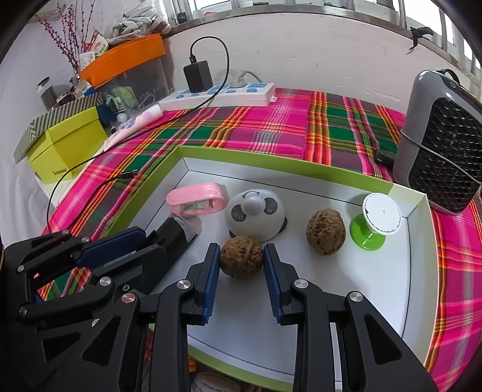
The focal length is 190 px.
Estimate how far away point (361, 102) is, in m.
0.281
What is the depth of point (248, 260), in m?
0.106
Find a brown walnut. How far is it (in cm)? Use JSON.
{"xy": [241, 256], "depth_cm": 10.6}
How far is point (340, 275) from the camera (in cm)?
10.8
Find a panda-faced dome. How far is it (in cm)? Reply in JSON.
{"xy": [256, 216], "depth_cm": 12.9}
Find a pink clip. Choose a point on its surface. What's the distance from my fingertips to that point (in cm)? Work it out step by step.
Where the fingertips would meet: pixel (241, 253), depth ≈ 12.9 cm
Pink clip: pixel (197, 198), depth ≈ 14.3 cm
Ahead = object depth - fingertip depth = 14.3 - 12.9 = 1.4 cm
Right of the fingertips ≈ -3.4 cm
Down from the fingertips ≈ -3.9 cm
Distance = √(ahead² + right² + down²) = √(1.4² + (-3.4)² + (-3.9)²) = 5.4 cm
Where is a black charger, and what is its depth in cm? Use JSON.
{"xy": [198, 77], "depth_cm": 29.8}
